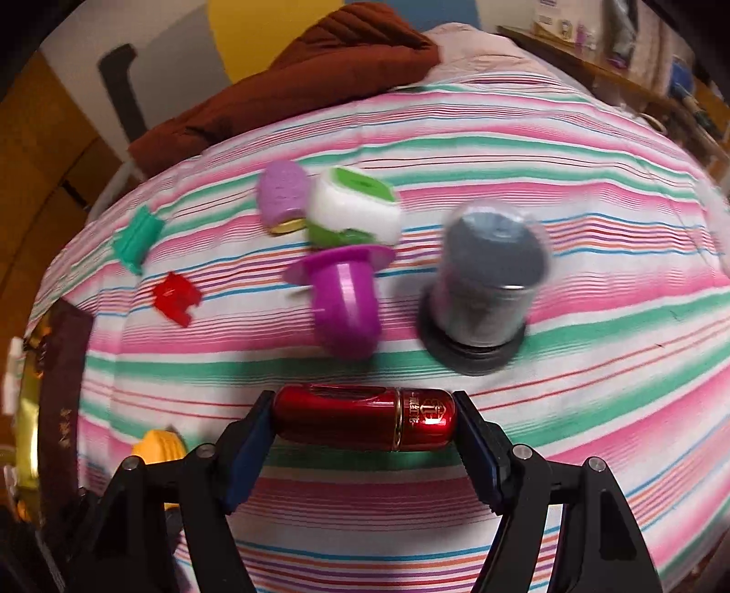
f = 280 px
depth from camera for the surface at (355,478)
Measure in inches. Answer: 4.4 inches
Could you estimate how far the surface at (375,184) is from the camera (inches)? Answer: 5.6 inches
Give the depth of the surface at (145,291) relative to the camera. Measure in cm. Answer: 19.1 centimeters
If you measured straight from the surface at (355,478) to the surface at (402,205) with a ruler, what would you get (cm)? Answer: 16.3 centimeters
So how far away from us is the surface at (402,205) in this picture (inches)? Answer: 6.9 inches
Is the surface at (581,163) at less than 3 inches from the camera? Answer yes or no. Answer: no
